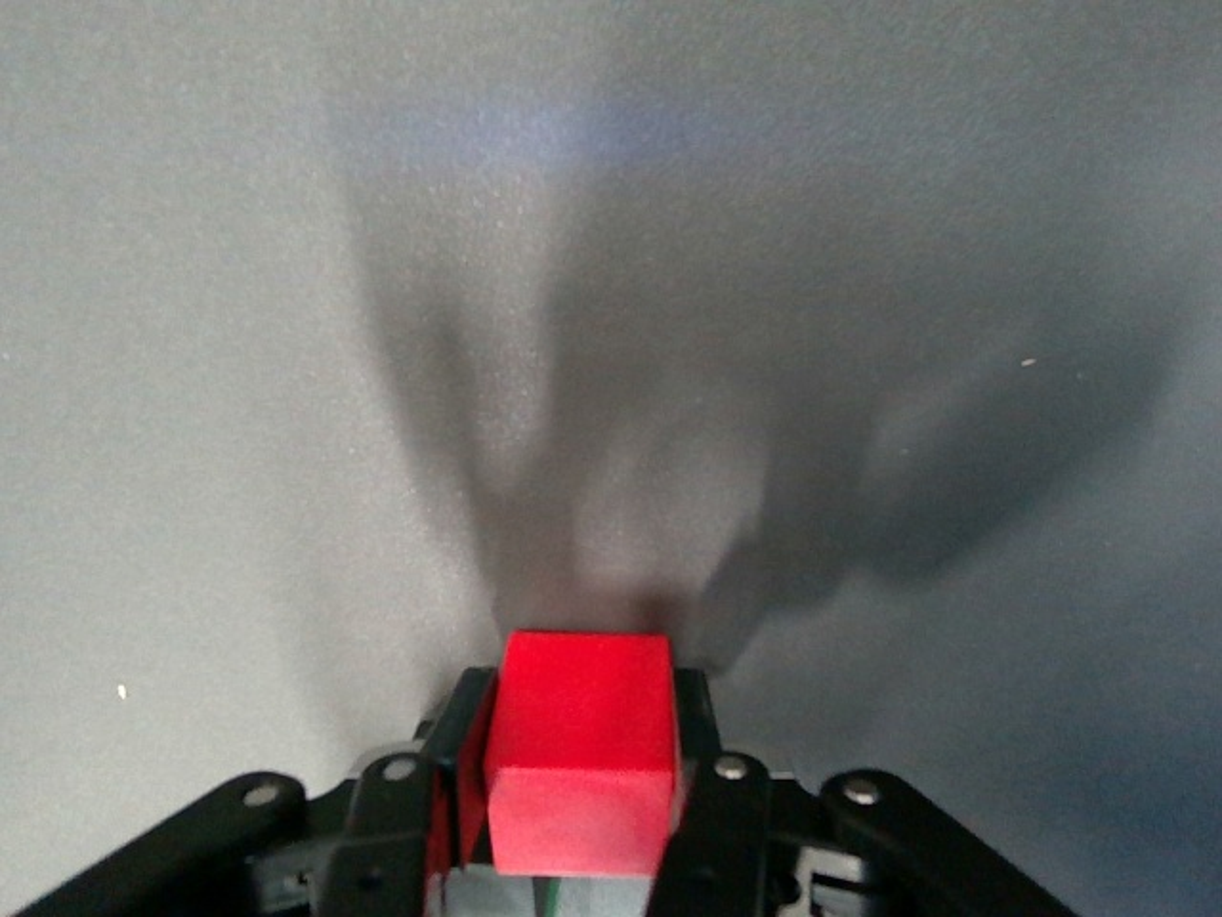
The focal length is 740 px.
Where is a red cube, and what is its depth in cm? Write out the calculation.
Pixel: (585, 749)
Opposite edges: (579, 874), (586, 634)
Size in the image = √((586 − 579)² + (874 − 634)²) = 240 px
Real size ≈ 4.5 cm
Depth = focal length × real size / size in the image = 740 × 4.5 / 240 = 13.9 cm
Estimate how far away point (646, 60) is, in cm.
10.6
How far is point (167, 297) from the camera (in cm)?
12.8
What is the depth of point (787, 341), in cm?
12.5
